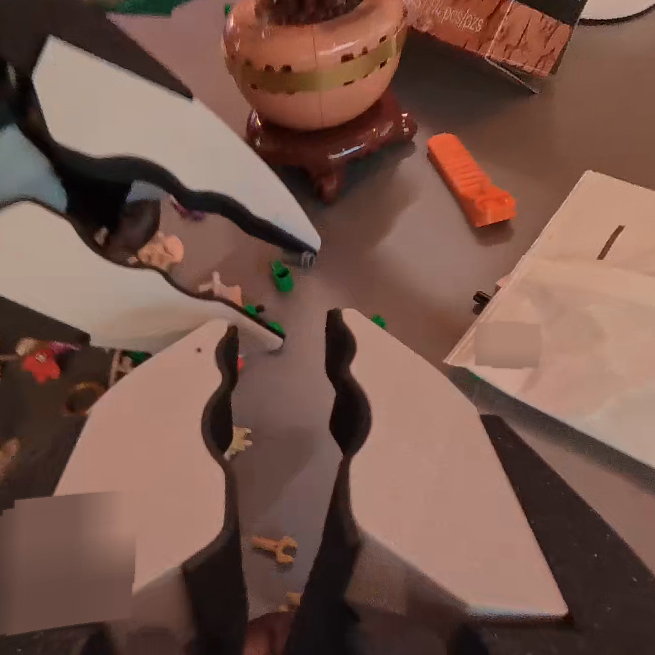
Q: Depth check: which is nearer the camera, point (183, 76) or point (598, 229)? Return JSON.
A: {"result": "point (598, 229)"}
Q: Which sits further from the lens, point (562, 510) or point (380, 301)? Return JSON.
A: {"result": "point (380, 301)"}
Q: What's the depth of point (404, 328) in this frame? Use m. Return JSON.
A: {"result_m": 0.210}
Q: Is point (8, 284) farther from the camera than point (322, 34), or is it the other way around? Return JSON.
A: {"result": "point (322, 34)"}
